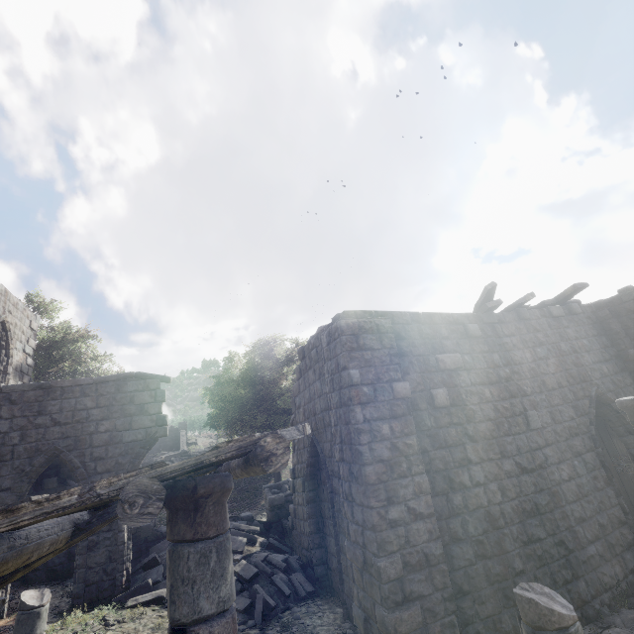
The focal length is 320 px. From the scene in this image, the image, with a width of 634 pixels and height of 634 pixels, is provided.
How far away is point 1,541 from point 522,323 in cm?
1116

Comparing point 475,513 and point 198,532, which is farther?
point 475,513

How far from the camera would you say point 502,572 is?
623cm

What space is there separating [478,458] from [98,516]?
23.2 feet

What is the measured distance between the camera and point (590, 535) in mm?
7230

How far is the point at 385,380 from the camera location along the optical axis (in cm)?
663

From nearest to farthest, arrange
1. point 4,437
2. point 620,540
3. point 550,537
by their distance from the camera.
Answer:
point 550,537, point 620,540, point 4,437

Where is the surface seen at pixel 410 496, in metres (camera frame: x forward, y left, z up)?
(5.89, -1.74, -3.34)

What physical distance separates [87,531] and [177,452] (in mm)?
43368

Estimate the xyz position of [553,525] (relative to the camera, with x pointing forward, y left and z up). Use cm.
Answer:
(701, -523, -461)

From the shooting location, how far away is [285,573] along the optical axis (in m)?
9.19

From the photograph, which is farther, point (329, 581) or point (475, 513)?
point (329, 581)

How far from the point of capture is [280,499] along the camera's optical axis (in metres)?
13.7

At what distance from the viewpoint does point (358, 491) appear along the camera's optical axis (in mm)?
6016

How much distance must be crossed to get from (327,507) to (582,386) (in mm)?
8148

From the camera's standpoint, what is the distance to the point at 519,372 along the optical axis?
8625 millimetres

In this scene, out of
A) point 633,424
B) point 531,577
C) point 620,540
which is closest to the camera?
point 633,424

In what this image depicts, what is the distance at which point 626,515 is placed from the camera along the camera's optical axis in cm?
773

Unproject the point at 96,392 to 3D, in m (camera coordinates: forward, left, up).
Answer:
(10.95, 7.61, -2.62)

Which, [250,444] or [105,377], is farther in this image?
[105,377]

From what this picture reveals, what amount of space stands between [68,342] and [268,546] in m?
13.9

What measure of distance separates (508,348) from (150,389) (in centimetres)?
1184

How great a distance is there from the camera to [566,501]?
7379 millimetres
